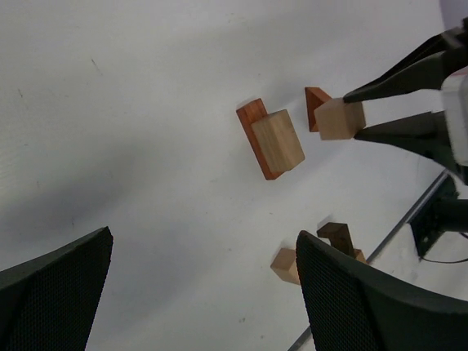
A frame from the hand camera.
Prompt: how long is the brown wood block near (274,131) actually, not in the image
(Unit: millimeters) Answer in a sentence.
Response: Lengthwise, the brown wood block near (274,131) comes in at around 61 mm.

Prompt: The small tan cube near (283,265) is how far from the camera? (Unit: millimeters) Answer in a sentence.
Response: The estimated depth of the small tan cube near (283,265) from the camera is 370 mm.

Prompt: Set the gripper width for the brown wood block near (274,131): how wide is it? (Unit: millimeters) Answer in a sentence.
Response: The real width of the brown wood block near (274,131) is roughly 41 mm.

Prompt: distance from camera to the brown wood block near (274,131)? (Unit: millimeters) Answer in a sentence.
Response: From the viewpoint of this photo, the brown wood block near (274,131) is 326 mm away.

